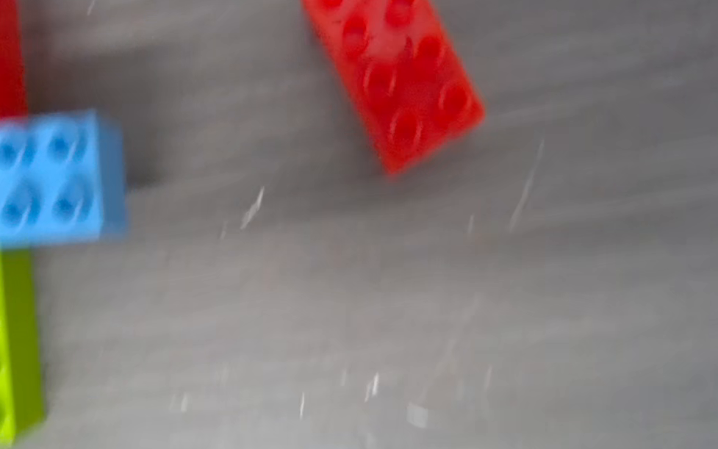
Which is closer to where the photo was taken from, point (51, 283) or point (112, 221)? -> Point (112, 221) sits closer.
Checking: how far is point (51, 283) from point (112, 221)? -> Estimated: 57 mm.
What is the depth value of point (484, 381)? -> The depth is 171 mm.
